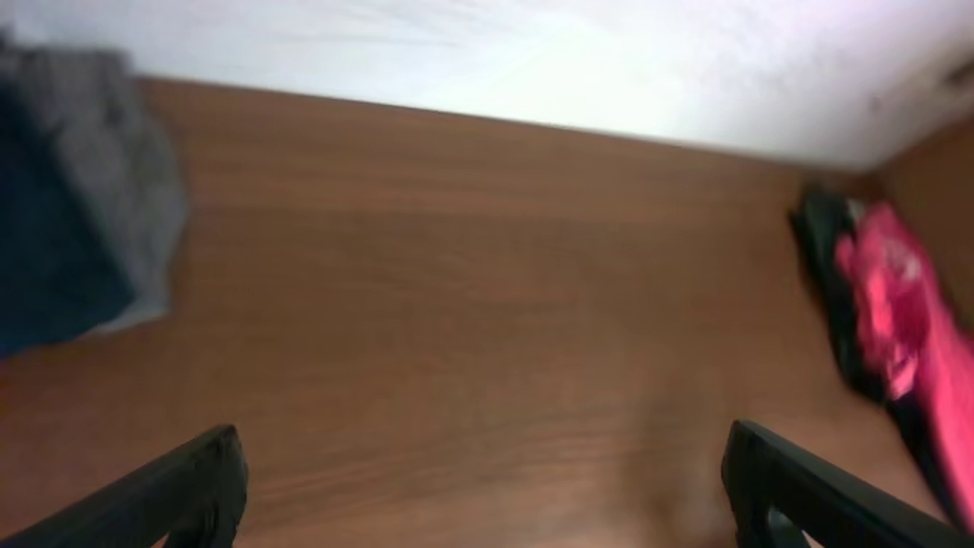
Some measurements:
Estimate the straight-line distance from the gripper tips to the dark cloth at (66,291).
A. 1478 mm
B. 365 mm
C. 734 mm
=> B
